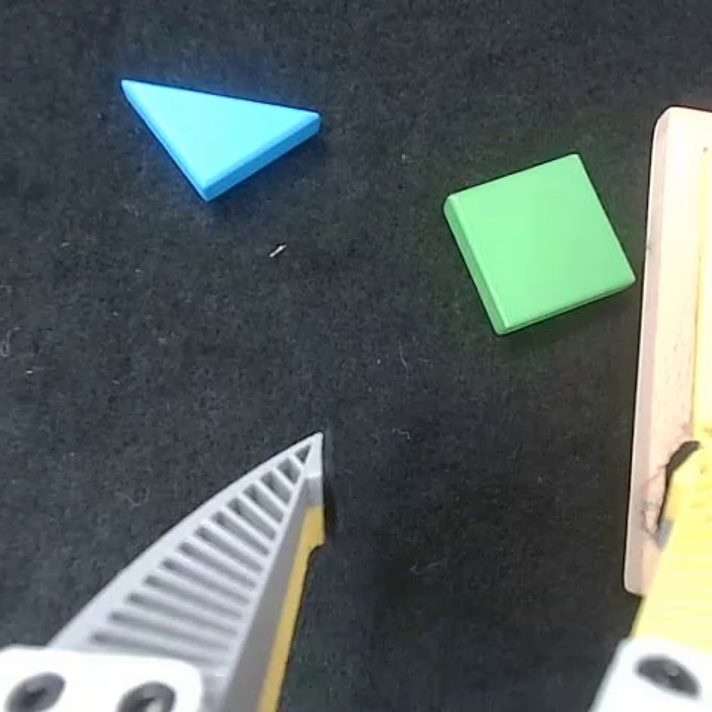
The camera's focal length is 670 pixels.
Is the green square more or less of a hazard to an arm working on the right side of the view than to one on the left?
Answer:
more
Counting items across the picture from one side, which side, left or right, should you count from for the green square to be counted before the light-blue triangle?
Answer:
right
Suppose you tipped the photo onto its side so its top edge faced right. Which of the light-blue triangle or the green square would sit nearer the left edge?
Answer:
the green square
